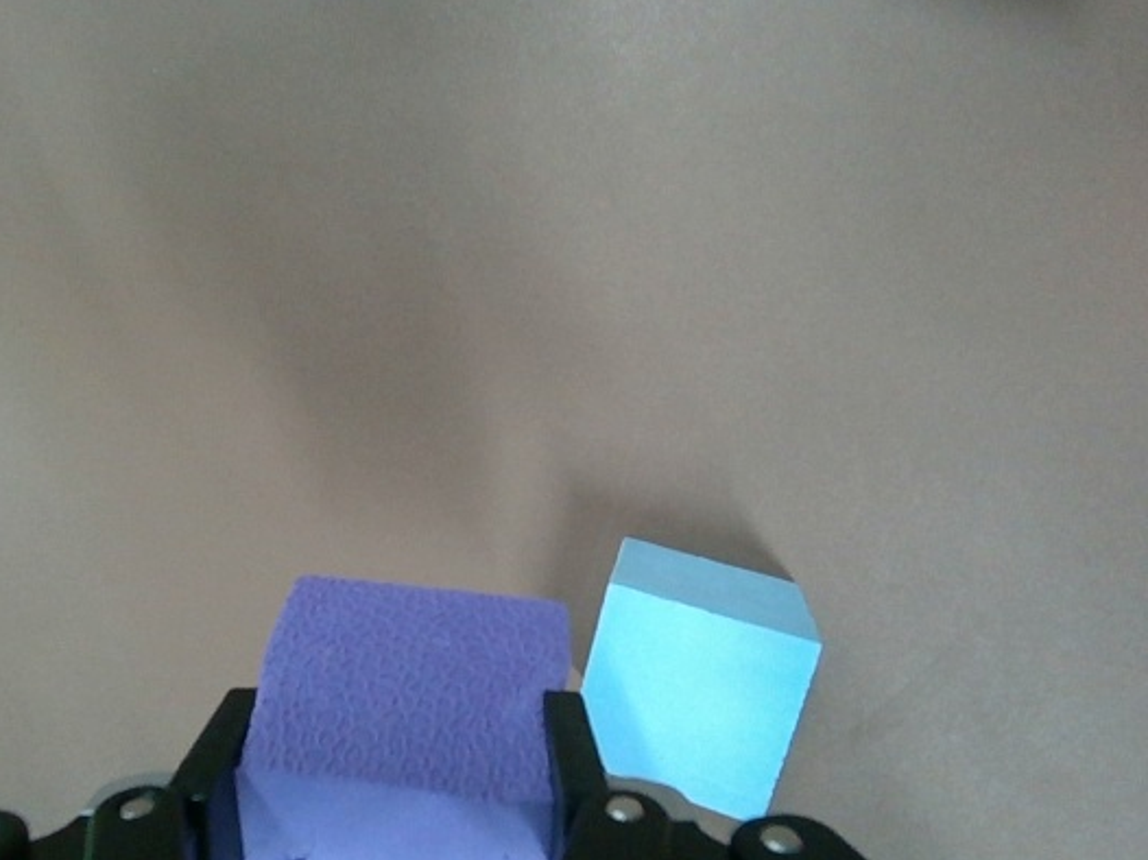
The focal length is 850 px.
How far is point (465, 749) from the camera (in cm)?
13.9
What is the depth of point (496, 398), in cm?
31.0
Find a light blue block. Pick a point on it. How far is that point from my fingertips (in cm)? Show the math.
Where the fingertips would meet: at (403, 772), depth ≈ 16.4 cm
Light blue block: at (706, 673), depth ≈ 24.4 cm
Forward = object depth - fingertip depth = 24.4 - 16.4 = 8.0 cm
Right of the fingertips ≈ 8.2 cm
Down from the fingertips ≈ 0.2 cm
Total distance = sqrt(forward^2 + right^2 + down^2) = sqrt(8.0^2 + 8.2^2 + 0.2^2) = 11.5 cm
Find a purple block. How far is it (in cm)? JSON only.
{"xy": [404, 684], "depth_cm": 15.4}
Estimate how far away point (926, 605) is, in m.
0.281
